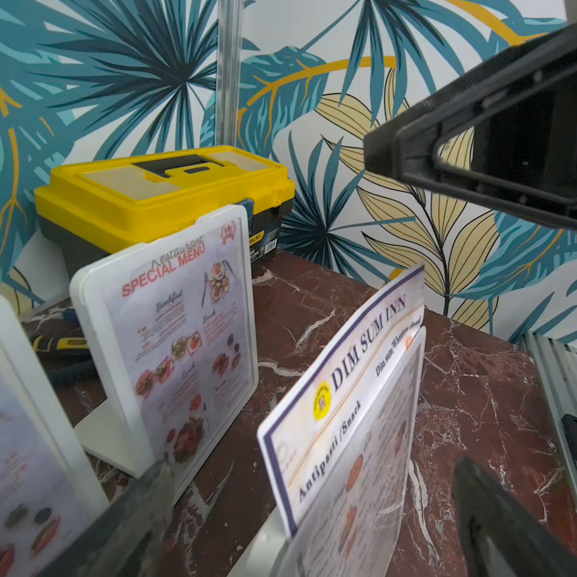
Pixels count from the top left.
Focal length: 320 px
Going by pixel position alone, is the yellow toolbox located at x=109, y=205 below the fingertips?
No.
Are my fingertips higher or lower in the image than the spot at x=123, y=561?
The fingertips are higher in the image.
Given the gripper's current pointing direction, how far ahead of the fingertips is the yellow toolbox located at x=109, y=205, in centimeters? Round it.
Estimated 28 centimeters.
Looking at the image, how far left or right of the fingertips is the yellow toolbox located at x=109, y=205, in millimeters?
About 215 millimeters left, I think.
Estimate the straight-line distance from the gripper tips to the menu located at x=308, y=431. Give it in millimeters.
Around 16 millimeters to the menu located at x=308, y=431.
